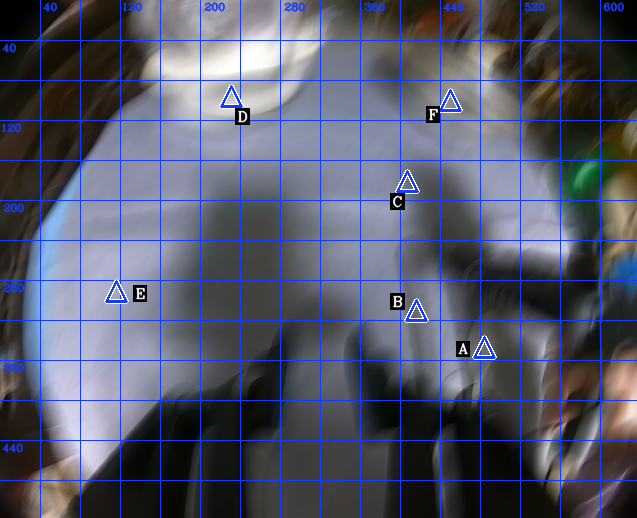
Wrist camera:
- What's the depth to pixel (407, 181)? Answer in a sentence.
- The depth is 23.6 cm.
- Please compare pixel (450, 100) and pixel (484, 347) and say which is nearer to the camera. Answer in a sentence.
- It looks like pixel (484, 347) is nearer.
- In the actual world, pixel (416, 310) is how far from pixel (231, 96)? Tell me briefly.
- Roughly 27.4 cm.
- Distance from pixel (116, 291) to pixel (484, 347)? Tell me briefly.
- Approximately 35.1 cm.
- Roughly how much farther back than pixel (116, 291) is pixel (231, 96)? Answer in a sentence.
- Depth difference is 2.9 cm.
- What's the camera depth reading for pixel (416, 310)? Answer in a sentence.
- Its depth is about 19.6 cm.
